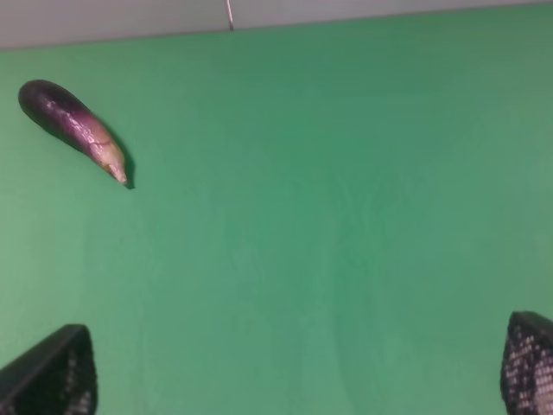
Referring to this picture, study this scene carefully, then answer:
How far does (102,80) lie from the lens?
0.588 metres

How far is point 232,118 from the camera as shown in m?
0.538

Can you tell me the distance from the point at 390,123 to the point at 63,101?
12.50 inches

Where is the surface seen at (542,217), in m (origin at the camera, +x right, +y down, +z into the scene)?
(0.221, 0.006, 0.435)

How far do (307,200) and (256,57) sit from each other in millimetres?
219

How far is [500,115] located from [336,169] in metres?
0.174

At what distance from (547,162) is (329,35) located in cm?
28.0

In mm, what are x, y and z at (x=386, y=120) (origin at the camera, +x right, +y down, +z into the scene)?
(112, -90, 519)

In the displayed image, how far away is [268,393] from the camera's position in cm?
35.8

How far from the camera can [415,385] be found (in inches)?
14.02

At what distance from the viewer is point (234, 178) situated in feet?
1.592

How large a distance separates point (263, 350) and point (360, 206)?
15.4 cm

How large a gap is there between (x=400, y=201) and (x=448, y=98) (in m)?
0.147

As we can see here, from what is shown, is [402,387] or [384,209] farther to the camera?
[384,209]

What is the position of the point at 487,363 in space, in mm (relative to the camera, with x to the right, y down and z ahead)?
(147, 105, 362)

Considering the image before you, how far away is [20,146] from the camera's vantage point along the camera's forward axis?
53.1cm

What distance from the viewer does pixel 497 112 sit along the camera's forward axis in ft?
1.689

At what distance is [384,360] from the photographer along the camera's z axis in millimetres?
368

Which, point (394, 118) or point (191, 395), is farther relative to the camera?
point (394, 118)

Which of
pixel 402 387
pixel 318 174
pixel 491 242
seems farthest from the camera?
pixel 318 174

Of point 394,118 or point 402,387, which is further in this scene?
point 394,118

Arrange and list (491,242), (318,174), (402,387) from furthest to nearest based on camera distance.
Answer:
(318,174), (491,242), (402,387)

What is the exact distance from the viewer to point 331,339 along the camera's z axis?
380mm
